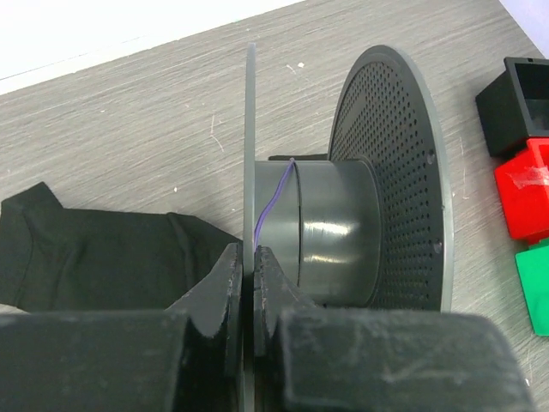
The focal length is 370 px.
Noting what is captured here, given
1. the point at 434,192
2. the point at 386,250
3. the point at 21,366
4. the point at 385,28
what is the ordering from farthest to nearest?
1. the point at 385,28
2. the point at 386,250
3. the point at 434,192
4. the point at 21,366

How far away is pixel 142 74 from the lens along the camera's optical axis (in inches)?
19.63

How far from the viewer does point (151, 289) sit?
395mm

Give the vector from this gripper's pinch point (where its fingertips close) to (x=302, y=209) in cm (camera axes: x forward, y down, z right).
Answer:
(2.8, -1.7, 2.4)

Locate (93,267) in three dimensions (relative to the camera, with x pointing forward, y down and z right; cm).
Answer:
(38.9, 6.7, -19.6)

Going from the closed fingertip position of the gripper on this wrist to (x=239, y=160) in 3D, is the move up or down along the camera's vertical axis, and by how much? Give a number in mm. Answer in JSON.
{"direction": "up", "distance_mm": 77}

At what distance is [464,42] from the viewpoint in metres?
0.61

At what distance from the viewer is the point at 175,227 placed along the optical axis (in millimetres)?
420

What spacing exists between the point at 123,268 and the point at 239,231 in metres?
0.14

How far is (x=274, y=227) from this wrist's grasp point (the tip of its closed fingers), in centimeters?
2.8

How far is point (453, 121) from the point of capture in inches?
22.04

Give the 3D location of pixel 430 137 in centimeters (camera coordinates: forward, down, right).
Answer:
(13.1, -2.4, 5.4)

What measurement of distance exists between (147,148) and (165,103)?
0.07 meters

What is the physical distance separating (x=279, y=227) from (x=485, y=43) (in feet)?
2.06

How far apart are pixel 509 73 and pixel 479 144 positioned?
0.10 meters

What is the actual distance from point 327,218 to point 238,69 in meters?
0.41

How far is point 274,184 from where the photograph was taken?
0.596 ft

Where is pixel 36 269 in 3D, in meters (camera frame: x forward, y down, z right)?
(0.385, 0.069, -0.259)

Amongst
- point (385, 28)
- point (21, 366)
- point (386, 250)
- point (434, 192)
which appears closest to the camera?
point (21, 366)

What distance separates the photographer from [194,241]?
0.42 meters

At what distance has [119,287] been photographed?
0.39 metres

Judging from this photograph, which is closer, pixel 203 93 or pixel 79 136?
pixel 79 136

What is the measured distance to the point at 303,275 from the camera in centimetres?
17.5

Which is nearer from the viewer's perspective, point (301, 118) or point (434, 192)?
point (434, 192)

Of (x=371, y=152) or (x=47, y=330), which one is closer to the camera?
(x=47, y=330)

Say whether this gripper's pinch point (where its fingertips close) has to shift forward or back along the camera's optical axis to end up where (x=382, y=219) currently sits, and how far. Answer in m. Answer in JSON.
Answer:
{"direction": "forward", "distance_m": 0.025}

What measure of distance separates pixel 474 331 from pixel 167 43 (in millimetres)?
571
